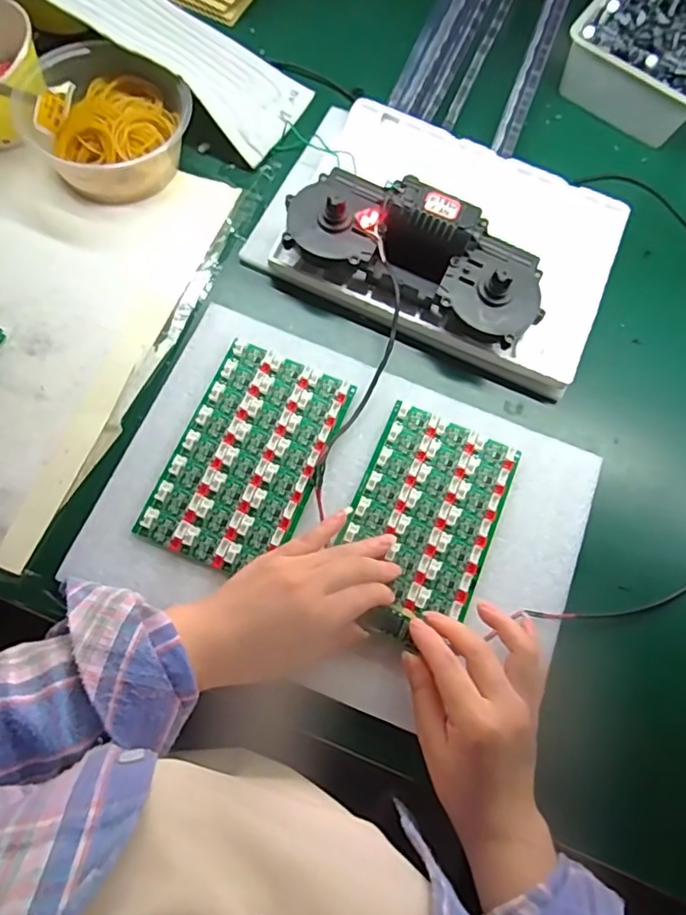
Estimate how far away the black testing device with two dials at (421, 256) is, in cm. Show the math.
Edge pixels: (287, 198), (543, 317)
True span ≈ 23.5 cm
Span in the image = √((543 − 287)² + (317 − 198)²) = 282 px
Focal length ≈ 570 px
Distance from the camera = focal length × true span / span in the image = 570 × 23.5 / 282 = 47.5 cm
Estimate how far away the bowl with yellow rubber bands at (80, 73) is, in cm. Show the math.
Edge pixels: (12, 115), (192, 115)
True span ≈ 15.8 cm
Span in the image = 192 − 12 = 180 px
Distance from the camera = focal length × true span / span in the image = 570 × 15.8 / 180 = 50.0 cm
